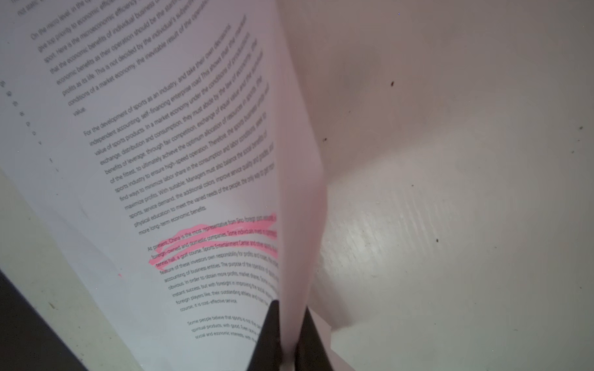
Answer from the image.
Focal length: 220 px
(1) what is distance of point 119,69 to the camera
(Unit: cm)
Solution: 12.8 cm or so.
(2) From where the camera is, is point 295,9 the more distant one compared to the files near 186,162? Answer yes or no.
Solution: no
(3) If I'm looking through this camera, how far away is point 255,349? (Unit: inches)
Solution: 2.6 in, roughly.
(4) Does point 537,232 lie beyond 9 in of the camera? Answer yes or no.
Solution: no
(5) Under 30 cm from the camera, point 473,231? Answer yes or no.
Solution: yes
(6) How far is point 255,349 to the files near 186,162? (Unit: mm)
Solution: 113 mm
